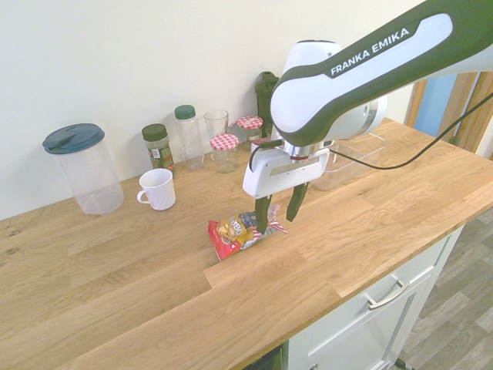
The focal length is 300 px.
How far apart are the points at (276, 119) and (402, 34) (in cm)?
16.2
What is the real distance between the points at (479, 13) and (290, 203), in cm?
45.2
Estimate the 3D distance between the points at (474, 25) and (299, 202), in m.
0.43
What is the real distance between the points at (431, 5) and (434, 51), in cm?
3.8
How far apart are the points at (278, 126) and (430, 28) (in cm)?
18.6
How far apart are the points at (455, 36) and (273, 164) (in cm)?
30.2
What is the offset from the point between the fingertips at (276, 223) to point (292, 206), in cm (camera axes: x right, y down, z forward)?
3.4, -3.5, 1.1
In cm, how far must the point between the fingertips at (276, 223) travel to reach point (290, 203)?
5.3
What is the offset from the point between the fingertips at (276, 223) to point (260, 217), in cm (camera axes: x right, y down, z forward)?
-3.6, -1.8, -4.8
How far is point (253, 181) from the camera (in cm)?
50.7
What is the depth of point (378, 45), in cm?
29.1
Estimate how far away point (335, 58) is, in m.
0.33
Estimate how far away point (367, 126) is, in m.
0.42
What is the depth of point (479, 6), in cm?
23.7
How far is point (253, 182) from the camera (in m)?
0.51
